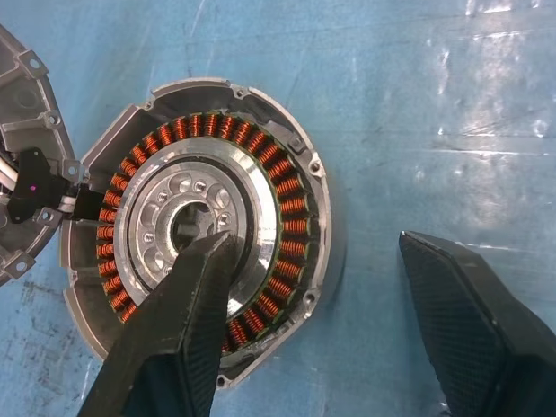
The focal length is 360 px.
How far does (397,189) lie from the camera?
0.108 meters

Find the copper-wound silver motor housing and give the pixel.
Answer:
(202, 232)

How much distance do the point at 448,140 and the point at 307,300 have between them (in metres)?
0.063

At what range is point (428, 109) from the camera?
10.8cm

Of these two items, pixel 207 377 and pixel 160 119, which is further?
pixel 160 119

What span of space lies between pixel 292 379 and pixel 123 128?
0.107 m

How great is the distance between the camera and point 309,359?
112 mm

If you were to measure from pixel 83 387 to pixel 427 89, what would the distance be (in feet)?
0.601

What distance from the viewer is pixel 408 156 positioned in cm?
10.8

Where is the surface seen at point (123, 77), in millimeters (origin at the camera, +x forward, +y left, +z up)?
(166, 73, 62)

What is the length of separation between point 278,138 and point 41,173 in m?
0.075

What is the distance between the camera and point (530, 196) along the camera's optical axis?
0.094m

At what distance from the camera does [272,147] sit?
0.105m

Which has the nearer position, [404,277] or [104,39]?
[404,277]

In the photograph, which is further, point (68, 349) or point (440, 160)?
point (68, 349)

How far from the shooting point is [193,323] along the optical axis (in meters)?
0.065

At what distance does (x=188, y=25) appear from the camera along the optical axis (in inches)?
6.00

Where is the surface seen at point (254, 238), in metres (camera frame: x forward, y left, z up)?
(0.105, 0.007, -0.009)
